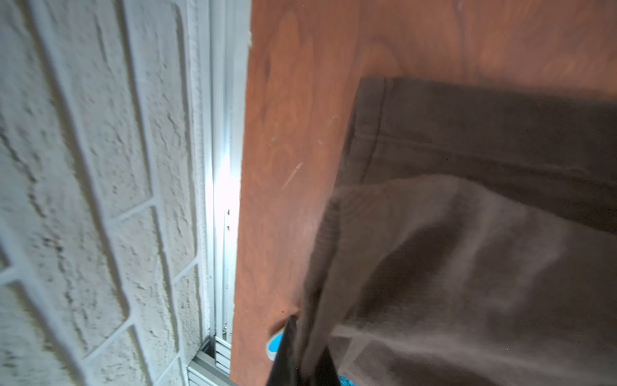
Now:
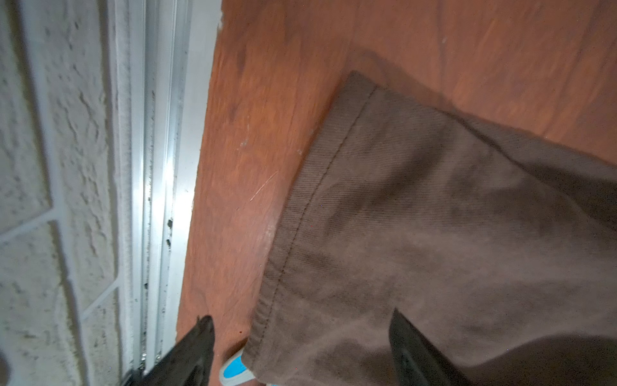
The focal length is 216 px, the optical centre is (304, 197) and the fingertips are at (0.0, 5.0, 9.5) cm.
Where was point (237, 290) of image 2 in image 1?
[277, 271]
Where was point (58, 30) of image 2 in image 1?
[154, 71]
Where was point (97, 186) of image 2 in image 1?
[180, 182]
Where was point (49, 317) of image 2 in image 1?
[151, 276]
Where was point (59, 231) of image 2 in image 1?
[157, 214]
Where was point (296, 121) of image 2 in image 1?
[314, 113]
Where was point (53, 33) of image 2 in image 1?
[151, 74]
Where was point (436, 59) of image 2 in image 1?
[453, 28]
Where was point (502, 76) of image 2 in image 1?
[546, 28]
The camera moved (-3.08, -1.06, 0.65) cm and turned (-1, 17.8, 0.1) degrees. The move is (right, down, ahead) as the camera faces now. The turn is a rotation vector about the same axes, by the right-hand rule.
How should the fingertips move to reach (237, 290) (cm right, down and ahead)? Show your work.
Same point in image 1: (277, 271)
Lens distortion: small
Corrected for the turn = (277, 271) rotated by (1, -17.8, -0.1) degrees = (204, 274)
Parallax in x = 204 - 237 = -33 px
Pixels from centre = 204 - 304 = -100 px
Depth = (focal length * move right - pixels from centre * move ahead) / parallax = (216 * (-3.08) - (-100) * 0.65) / (-33) = (-665.28 - (-65)) / (-33) = -600.28 / (-33) = 18.2 cm
Right of the camera ≈ -5.6 cm
Down from the camera ≈ 7.3 cm
Offset = (right, down, depth) - fingertips = (-5.6, 7.3, 18.2) - (0.0, 5.0, 9.5) = (-5.6, 2.3, 8.7) cm
Would closing now pinch that exact spot? no
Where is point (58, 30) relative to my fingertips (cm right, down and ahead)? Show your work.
Same point in image 1: (154, 71)
Lens distortion: small
Corrected for the turn = (154, 71) rotated by (1, -17.8, -0.1) degrees = (18, 20)
Parallax in x = 18 - 58 = -40 px
Pixels from centre = 18 - 304 = -286 px
Depth = (focal length * move right - pixels from centre * move ahead) / parallax = (216 * (-3.08) - (-286) * 0.65) / (-40) = (-665.28 - (-185.9)) / (-40) = -479.38 / (-40) = 12.0 cm
Right of the camera ≈ -13.7 cm
Down from the camera ≈ -8.7 cm
Offset = (right, down, depth) - fingertips = (-13.7, -8.7, 12.0) - (0.0, 5.0, 9.5) = (-13.7, -13.7, 2.5) cm
Would closing now pinch that exact spot? no
